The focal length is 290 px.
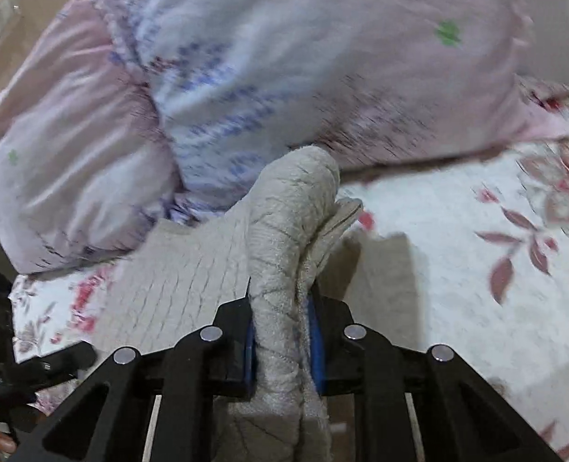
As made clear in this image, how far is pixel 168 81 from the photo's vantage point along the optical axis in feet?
0.761

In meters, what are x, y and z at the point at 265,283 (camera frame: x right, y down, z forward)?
(-0.006, 0.017, 0.093)

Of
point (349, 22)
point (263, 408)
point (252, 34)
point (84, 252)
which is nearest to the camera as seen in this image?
point (263, 408)

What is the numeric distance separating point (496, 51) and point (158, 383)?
0.304 metres

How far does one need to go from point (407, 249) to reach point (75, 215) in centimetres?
37.7

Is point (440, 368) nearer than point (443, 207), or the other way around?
point (440, 368)

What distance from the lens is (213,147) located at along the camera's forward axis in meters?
0.262

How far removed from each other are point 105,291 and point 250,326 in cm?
30.4

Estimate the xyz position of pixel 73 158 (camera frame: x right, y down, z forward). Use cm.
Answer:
(-25.1, -8.0, 26.4)

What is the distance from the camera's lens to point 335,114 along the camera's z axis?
0.727 ft

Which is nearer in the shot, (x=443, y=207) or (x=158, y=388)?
(x=158, y=388)

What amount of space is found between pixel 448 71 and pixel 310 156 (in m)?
0.151

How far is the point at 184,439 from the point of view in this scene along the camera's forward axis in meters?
0.044

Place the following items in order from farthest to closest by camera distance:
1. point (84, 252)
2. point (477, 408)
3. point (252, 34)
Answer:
1. point (84, 252)
2. point (252, 34)
3. point (477, 408)

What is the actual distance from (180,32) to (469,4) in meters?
0.249

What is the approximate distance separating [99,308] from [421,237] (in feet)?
1.139

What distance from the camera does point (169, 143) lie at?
0.951ft

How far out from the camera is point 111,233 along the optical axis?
307 millimetres

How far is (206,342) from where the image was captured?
0.075 meters

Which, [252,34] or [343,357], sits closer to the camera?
[343,357]

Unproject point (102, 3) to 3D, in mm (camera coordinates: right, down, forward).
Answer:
(-209, -252, 194)

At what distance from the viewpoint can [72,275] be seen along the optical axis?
14.24 inches

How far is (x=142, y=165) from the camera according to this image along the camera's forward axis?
11.39 inches
